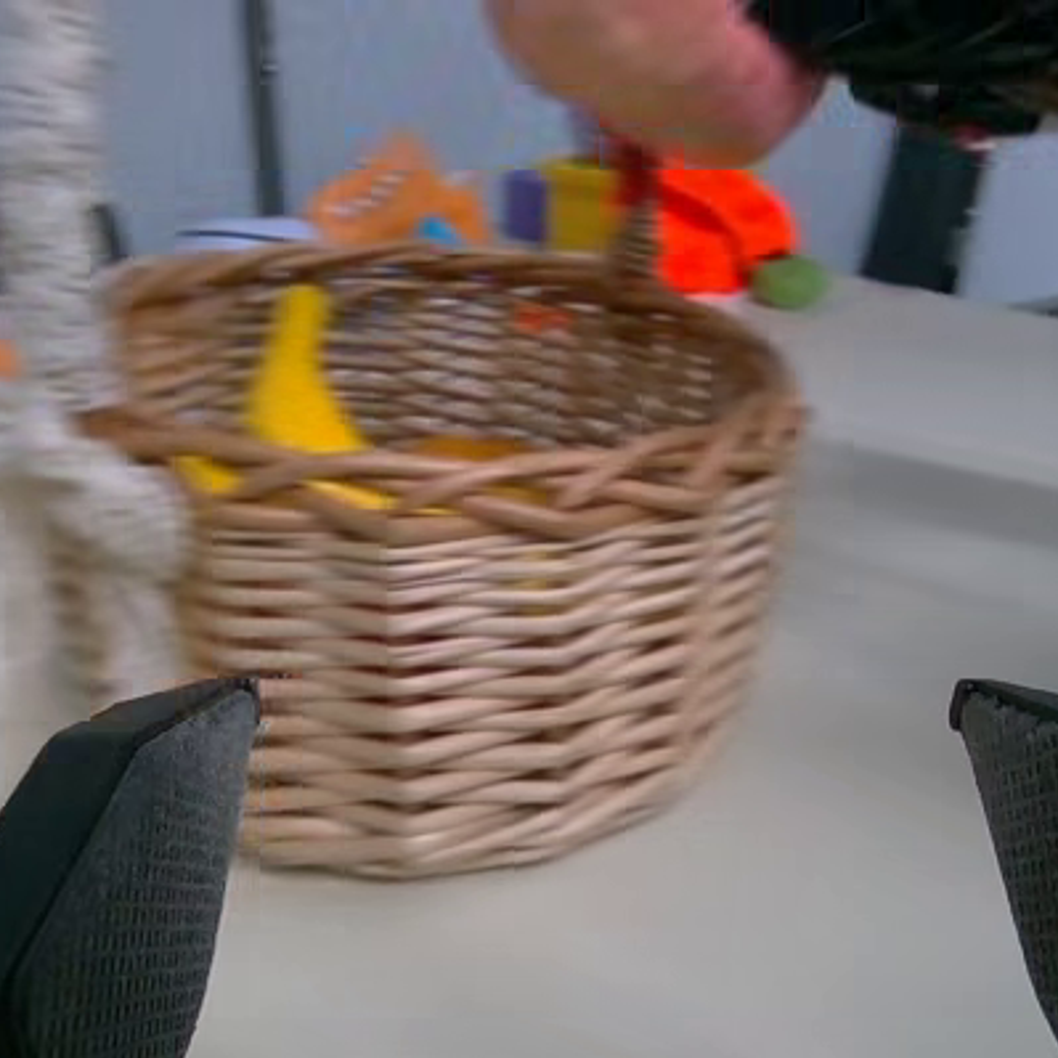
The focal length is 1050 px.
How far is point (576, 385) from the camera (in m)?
0.347
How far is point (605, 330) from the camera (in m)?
0.335
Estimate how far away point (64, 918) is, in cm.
6.3
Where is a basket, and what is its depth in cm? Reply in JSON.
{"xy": [505, 656], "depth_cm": 21.2}
